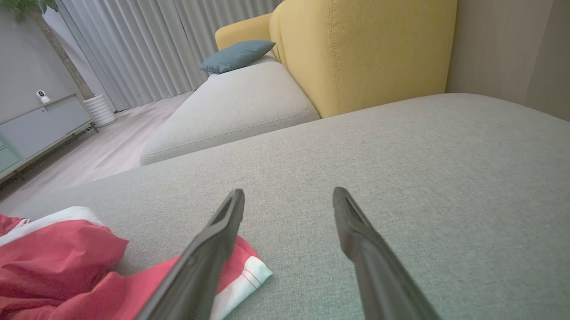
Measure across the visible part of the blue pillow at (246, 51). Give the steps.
Actual span: about 54.3 cm
Edge pixels: (204, 71), (270, 41)
Span in pixels = sqrt((270 - 204)^2 + (71 - 41)^2) = 72 px
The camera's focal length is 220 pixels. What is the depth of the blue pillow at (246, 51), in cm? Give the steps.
Depth = focal length * actual span / span in pixels = 220 * 54.3 / 72 = 165.9 cm
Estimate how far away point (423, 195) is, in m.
0.211
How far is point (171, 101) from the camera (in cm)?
321.8
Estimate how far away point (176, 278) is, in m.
0.062
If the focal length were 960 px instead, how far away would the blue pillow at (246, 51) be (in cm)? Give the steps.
Depth = focal length * actual span / span in pixels = 960 * 54.3 / 72 = 724.0 cm
